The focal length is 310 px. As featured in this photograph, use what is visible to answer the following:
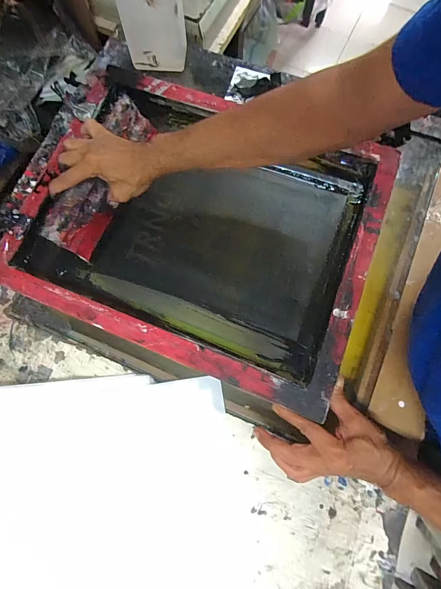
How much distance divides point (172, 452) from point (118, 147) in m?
0.42

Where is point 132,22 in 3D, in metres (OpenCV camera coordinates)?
(-0.138, -0.423, 0.447)

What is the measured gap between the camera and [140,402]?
0.43 meters

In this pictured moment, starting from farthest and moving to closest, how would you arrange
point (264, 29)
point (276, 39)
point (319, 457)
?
point (276, 39), point (264, 29), point (319, 457)

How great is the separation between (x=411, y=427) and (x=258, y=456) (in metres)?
0.21

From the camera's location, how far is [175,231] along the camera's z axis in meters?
0.47

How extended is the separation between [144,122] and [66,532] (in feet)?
1.95

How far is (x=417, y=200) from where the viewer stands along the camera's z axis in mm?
496

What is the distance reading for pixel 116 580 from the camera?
1.360 ft

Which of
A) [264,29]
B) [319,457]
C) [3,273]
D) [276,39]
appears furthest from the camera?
[276,39]

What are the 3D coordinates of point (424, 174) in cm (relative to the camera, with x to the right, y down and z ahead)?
(33.1, -19.6, 49.9)

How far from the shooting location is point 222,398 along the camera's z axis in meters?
0.44

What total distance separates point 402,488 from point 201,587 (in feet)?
0.91

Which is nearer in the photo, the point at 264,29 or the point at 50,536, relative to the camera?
the point at 50,536

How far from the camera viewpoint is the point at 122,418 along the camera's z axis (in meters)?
0.43

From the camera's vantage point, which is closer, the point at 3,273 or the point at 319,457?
the point at 319,457

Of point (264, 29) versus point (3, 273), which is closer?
point (3, 273)

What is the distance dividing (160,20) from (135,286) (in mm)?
411

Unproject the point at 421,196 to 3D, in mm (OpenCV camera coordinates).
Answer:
(323, -159, 497)

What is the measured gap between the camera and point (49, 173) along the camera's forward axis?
45.3cm

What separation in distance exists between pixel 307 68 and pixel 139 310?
1.77m

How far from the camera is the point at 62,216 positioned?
0.40 metres

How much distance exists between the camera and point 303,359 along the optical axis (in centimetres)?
43.0
